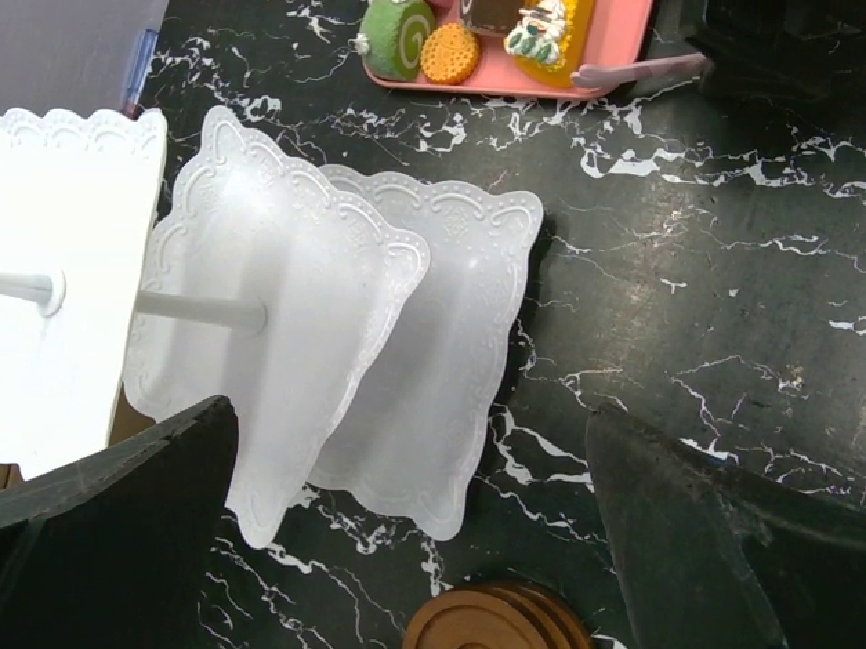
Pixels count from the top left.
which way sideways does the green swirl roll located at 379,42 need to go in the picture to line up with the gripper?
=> right
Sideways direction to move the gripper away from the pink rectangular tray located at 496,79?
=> left
